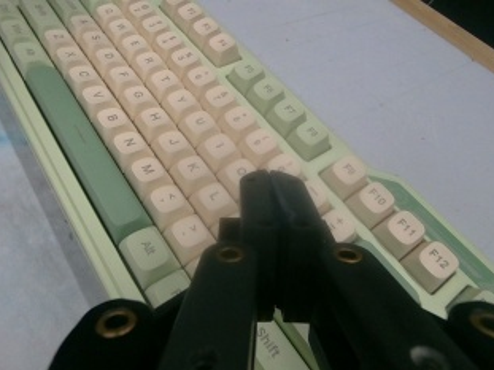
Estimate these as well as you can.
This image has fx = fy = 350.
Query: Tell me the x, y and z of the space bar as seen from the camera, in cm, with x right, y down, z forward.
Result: (-5.3, 0.7, 15.0)
